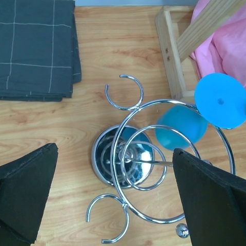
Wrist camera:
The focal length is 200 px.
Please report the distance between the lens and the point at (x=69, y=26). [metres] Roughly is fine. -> 0.45 metres.
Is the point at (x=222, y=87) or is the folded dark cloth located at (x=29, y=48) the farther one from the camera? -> The folded dark cloth located at (x=29, y=48).
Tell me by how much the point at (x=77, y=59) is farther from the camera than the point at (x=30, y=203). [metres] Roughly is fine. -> 0.36 metres.
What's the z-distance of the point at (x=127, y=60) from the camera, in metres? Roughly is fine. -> 0.51 metres.
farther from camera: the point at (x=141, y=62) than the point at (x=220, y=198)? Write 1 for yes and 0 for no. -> 1
